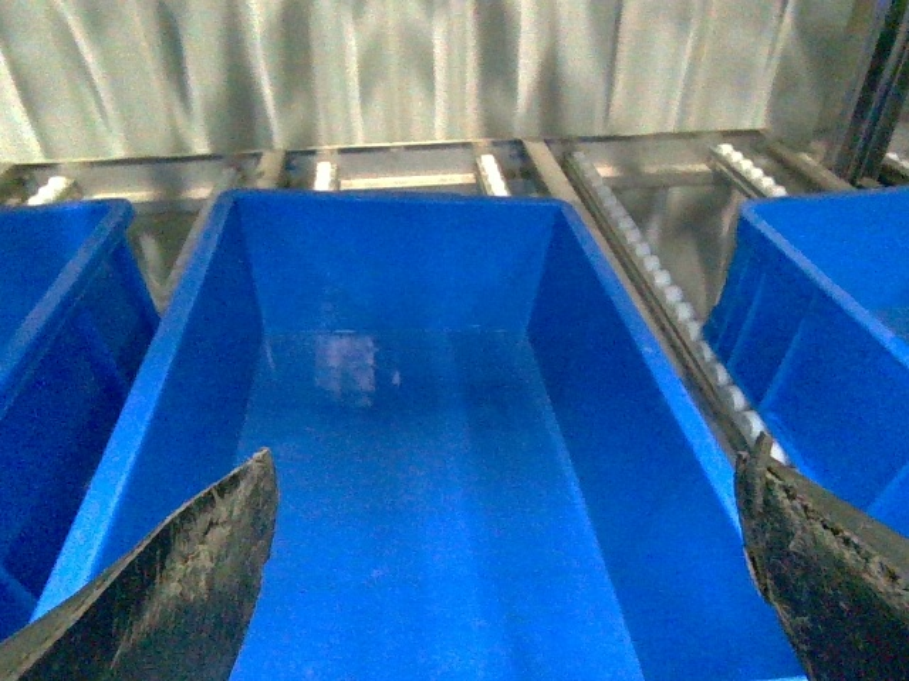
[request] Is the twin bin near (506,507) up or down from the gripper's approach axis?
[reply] down
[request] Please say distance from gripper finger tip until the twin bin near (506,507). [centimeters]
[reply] 41.4
